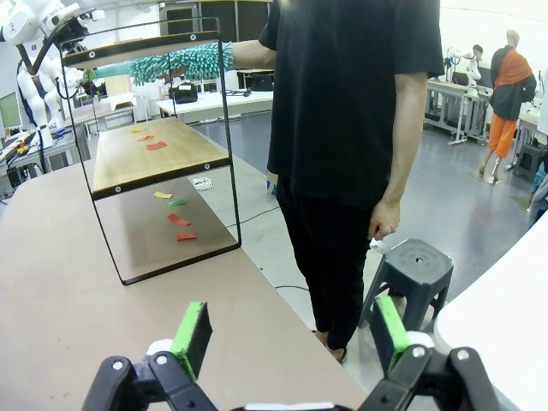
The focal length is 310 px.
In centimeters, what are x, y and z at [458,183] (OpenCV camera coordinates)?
(170.0, -28.5, 249.6)

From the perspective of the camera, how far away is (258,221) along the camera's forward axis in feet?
7.38

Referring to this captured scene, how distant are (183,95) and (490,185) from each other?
2.79 meters

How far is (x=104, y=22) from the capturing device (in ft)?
13.68

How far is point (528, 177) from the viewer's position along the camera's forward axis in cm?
245.2

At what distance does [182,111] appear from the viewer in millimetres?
1738

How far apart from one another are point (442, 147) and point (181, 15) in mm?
5336

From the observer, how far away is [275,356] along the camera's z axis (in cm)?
33.4

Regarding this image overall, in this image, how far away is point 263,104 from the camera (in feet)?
6.44

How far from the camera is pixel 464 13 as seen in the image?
3665 mm

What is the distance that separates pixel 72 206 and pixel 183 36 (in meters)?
0.58

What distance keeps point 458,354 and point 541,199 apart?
1.81 meters

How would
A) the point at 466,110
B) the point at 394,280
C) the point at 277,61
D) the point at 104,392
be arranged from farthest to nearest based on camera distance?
the point at 466,110 > the point at 394,280 > the point at 277,61 > the point at 104,392

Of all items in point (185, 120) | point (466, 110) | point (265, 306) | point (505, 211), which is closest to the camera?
point (265, 306)

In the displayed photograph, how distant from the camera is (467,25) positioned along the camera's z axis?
3710 millimetres

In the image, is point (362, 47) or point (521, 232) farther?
point (521, 232)

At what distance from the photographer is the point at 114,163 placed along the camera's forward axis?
0.45 m

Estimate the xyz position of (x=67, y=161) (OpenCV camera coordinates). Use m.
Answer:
(-1.815, -0.464, 2.237)

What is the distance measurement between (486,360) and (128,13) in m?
6.43

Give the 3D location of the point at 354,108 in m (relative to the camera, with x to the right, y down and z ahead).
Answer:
(0.148, -0.196, 0.534)

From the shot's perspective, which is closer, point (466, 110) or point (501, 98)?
point (501, 98)

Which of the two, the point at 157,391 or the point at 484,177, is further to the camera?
the point at 484,177

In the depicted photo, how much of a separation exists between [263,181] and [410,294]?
2.00 meters
